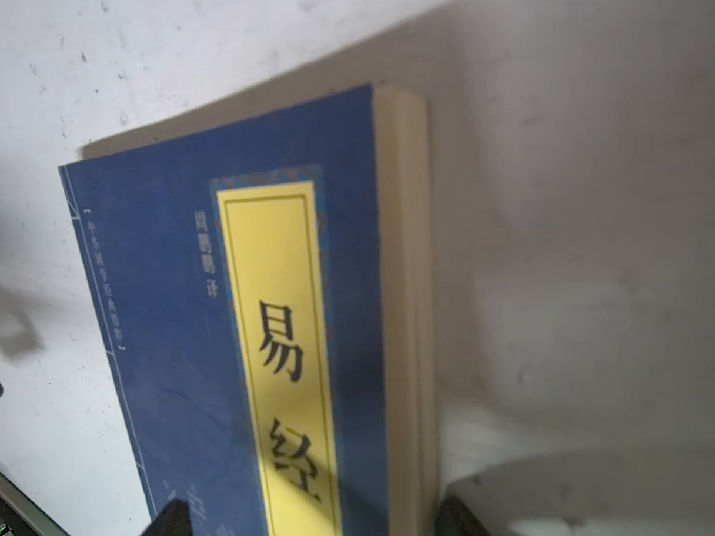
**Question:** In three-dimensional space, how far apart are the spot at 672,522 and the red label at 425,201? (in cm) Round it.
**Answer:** I'd need a view that shows the red label, and this one doesn't.

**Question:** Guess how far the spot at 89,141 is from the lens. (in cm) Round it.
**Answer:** 13 centimetres

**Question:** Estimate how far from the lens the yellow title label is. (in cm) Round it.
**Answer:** 9 centimetres

